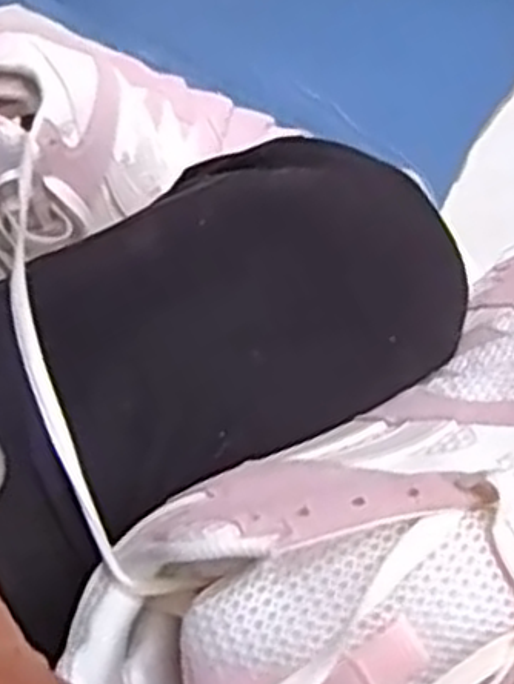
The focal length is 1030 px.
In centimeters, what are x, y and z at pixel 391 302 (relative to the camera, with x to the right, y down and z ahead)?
(4.6, -1.4, 34.8)

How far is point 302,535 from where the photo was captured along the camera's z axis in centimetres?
30.5

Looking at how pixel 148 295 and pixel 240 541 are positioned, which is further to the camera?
pixel 148 295

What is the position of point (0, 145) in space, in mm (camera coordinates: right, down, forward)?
(-145, -112, 585)

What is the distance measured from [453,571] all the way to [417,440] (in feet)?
0.151

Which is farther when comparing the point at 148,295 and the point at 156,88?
the point at 156,88

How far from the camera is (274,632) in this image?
0.311 m

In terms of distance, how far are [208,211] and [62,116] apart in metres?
0.255

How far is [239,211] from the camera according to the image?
356mm

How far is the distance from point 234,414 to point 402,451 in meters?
0.056

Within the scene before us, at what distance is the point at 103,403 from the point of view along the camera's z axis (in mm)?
344

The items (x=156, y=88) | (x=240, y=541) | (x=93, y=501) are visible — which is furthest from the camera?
(x=156, y=88)

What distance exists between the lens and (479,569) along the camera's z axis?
1.023 ft

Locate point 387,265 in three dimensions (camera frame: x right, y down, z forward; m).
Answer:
(0.044, -0.026, 0.346)

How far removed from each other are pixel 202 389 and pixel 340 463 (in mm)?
51

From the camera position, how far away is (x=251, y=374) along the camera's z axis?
33.8 centimetres

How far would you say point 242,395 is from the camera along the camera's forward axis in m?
0.341

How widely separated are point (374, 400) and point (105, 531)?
0.102 meters

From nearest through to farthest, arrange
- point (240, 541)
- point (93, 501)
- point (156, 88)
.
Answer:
point (240, 541) < point (93, 501) < point (156, 88)

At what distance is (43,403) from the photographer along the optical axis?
0.352 m

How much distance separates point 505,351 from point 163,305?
4.87 inches

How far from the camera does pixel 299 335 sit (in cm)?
33.8
